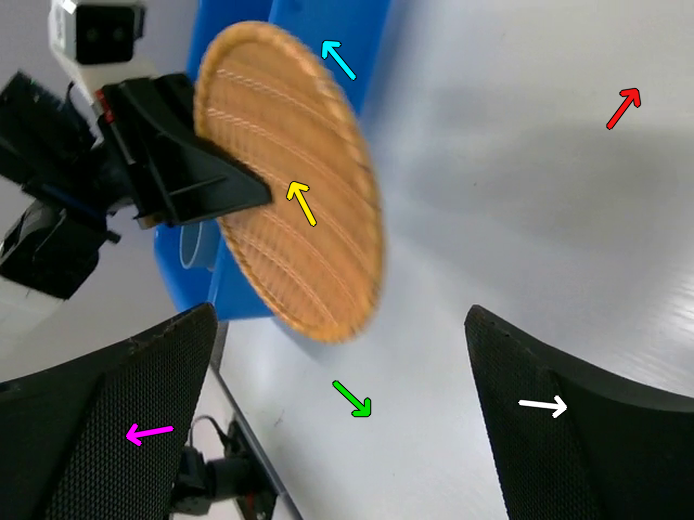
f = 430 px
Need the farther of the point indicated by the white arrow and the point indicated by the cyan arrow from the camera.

Looks like the point indicated by the cyan arrow.

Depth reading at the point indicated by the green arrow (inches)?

I'd say 18.4 inches.

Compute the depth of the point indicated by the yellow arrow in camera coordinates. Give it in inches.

Its depth is about 9.8 inches.

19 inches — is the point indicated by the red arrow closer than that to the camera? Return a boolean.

true

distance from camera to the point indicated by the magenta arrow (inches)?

I'd say 3.6 inches.

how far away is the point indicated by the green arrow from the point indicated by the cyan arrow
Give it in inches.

approx 16.1 inches

